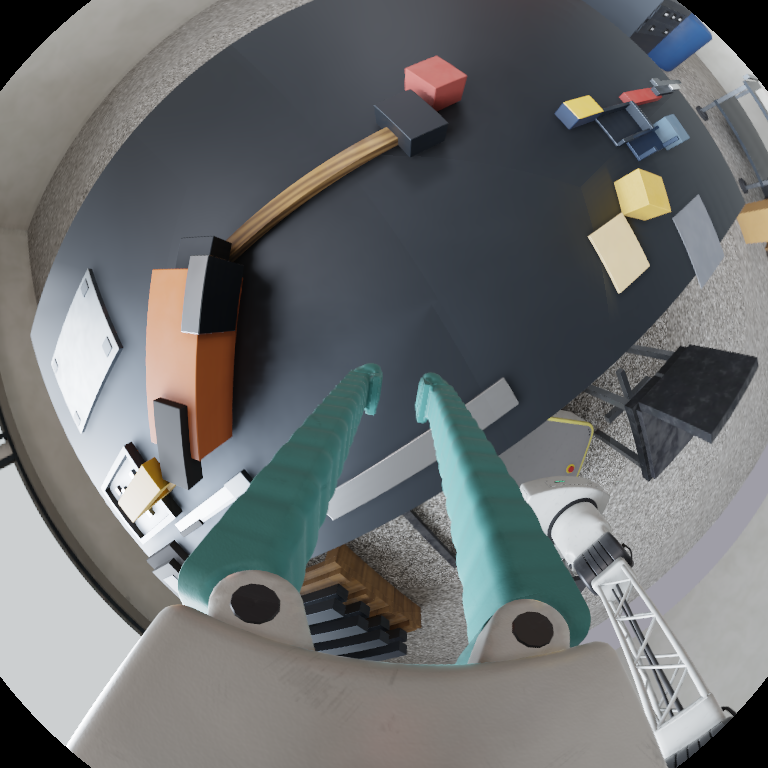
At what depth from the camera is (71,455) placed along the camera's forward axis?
4.643 ft

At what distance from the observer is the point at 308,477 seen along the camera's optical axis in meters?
0.093

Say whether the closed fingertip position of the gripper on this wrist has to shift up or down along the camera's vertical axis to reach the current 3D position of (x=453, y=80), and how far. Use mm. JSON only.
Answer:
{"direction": "up", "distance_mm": 538}

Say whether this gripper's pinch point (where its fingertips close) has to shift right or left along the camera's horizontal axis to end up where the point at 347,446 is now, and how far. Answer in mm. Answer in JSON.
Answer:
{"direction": "left", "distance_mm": 37}

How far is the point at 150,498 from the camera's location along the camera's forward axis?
411mm

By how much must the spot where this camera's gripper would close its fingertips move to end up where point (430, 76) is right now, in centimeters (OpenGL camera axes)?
(6.5, 54.6, 0.4)

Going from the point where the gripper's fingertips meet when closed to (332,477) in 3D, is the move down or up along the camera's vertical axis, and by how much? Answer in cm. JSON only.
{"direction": "down", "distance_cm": 3.3}

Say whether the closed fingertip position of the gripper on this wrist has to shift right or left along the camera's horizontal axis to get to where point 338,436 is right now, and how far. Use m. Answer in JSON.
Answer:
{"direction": "left", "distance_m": 0.038}

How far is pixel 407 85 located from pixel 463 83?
0.348 feet

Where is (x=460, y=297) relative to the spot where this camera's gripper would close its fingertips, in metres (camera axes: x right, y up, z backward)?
(0.112, 0.153, -0.159)

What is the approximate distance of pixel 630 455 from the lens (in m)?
1.022

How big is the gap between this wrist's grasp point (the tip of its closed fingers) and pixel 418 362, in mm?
196

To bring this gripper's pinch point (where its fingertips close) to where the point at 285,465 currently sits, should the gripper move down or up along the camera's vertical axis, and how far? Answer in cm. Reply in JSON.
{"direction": "down", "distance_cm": 2.1}

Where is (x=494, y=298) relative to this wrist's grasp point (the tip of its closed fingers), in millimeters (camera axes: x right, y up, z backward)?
(173, 154, -155)

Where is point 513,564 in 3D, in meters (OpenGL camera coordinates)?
(0.034, -0.048, -0.061)

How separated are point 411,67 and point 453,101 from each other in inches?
4.41

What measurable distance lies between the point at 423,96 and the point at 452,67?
8.7cm

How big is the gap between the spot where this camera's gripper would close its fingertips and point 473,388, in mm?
236

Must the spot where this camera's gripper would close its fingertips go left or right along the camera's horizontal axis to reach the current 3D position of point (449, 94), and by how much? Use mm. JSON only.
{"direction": "right", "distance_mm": 105}

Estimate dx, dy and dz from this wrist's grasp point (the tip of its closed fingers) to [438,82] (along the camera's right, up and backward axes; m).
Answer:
(0.078, 0.529, 0.001)
